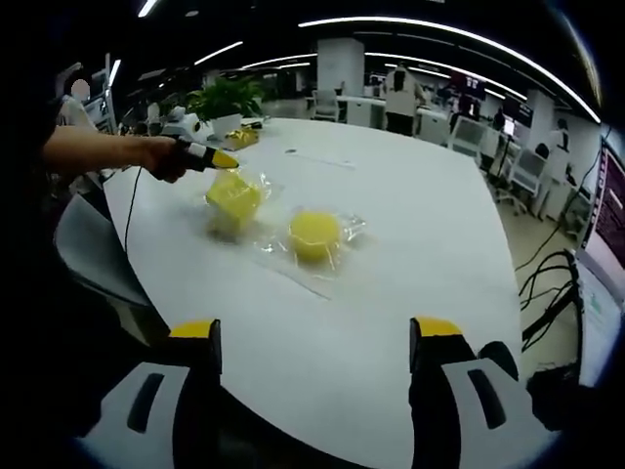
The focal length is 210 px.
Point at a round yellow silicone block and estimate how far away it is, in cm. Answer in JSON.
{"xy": [313, 230], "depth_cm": 30.4}
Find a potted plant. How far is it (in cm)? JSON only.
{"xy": [227, 102], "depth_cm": 73.2}
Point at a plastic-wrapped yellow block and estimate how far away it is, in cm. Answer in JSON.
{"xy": [235, 197], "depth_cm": 33.4}
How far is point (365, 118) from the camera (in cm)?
274.9
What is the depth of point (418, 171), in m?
0.57
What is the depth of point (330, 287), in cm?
27.2
